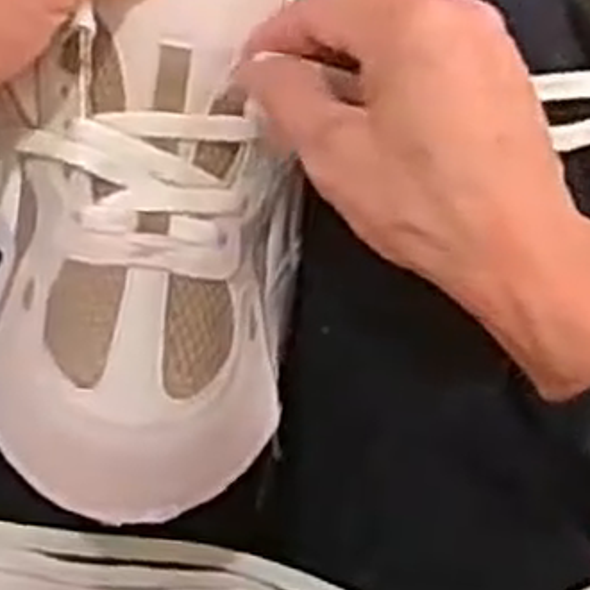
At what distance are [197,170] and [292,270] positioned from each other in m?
0.061

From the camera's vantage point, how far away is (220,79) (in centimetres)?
43.0

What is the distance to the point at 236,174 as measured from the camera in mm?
434

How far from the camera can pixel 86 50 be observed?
1.404ft

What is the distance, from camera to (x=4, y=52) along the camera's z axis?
40.1 centimetres

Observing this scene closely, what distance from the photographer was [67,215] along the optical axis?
422mm

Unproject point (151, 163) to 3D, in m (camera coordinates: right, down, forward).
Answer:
(-0.047, -0.043, 0.425)

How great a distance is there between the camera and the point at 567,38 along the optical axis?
442 mm

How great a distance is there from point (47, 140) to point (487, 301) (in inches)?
6.38

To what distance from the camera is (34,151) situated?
0.430 meters

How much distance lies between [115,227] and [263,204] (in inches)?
2.17

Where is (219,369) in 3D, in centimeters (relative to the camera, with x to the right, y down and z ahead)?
(-2.4, 2.4, 41.5)

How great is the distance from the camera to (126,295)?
41.0 cm

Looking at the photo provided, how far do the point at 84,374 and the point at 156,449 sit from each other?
0.106 feet

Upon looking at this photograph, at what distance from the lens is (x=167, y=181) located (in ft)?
1.399

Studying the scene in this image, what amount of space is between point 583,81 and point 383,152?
116 mm

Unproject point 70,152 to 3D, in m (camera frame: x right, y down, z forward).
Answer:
(-0.073, -0.046, 0.425)

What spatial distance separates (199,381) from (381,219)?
0.294ft
